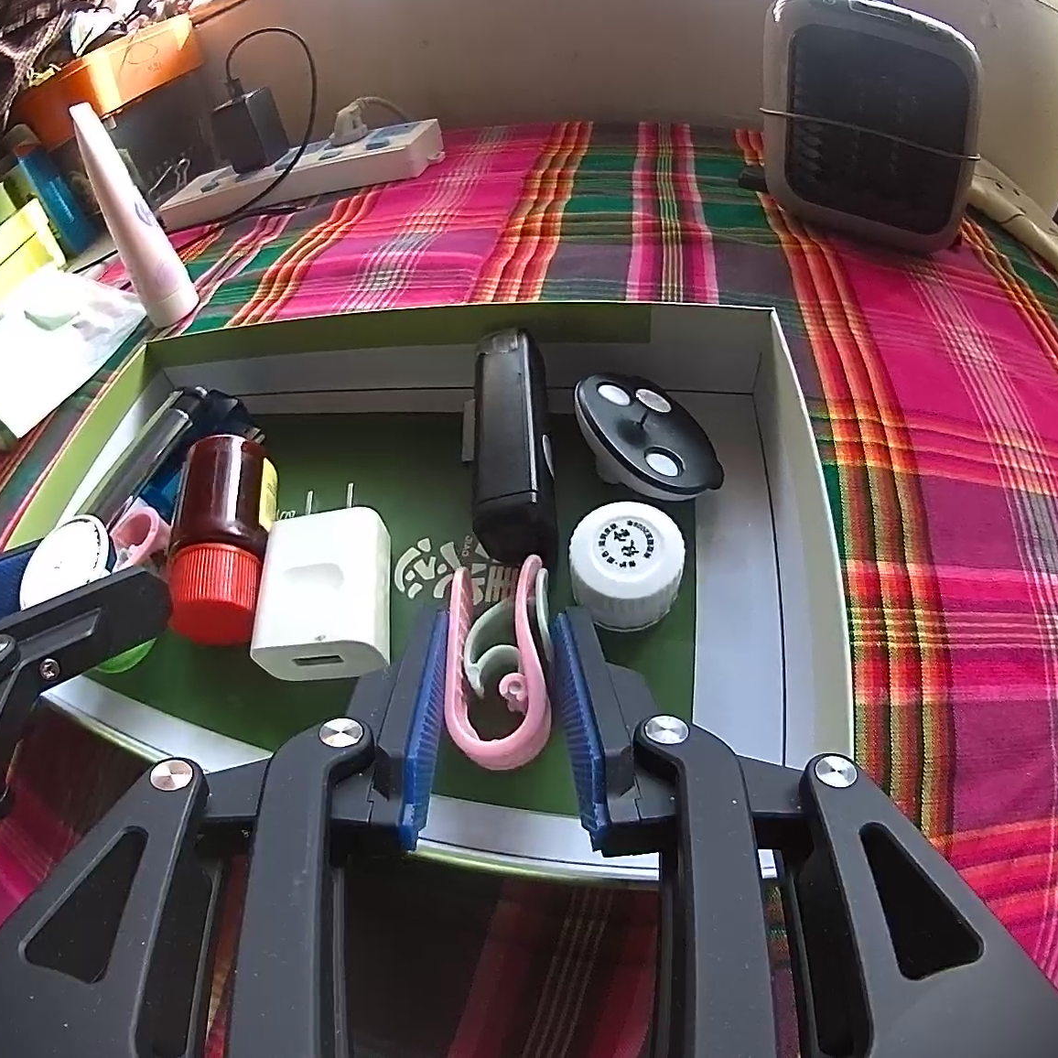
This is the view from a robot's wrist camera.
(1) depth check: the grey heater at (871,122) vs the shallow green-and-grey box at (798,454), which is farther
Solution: The grey heater.
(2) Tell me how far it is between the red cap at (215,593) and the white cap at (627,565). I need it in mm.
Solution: 101 mm.
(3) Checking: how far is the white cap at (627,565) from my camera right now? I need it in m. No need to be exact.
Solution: 0.12 m.
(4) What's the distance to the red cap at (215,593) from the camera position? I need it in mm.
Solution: 129 mm.
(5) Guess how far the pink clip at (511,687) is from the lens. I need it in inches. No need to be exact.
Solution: 5 in.
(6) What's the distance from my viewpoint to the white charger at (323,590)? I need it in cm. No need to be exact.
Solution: 13 cm.
